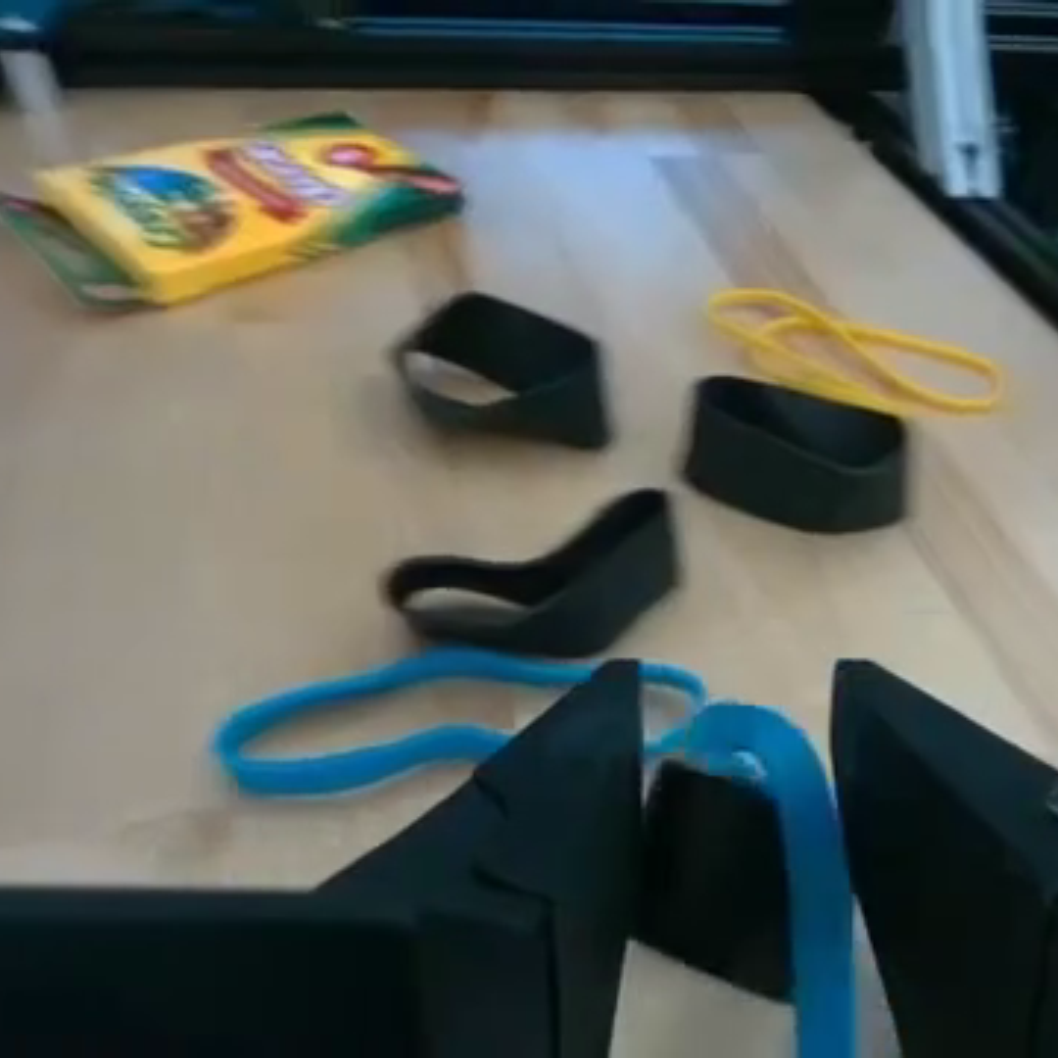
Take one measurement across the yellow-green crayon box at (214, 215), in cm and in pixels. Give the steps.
Actual span ≈ 11.4 cm
Edges: (35, 251), (438, 170)
Span in the image = √((438 − 35)² + (251 − 170)²) = 411 px
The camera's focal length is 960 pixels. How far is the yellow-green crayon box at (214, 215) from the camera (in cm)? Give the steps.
Distance from the camera = focal length × actual span ÷ span in the image = 960 × 11.4 ÷ 411 = 26.6 cm
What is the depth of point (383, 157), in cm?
29.9
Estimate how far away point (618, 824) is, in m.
0.08
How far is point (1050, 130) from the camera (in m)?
0.45
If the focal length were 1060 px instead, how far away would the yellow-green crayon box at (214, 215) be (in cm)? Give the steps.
Distance from the camera = focal length × actual span ÷ span in the image = 1060 × 11.4 ÷ 411 = 29.4 cm
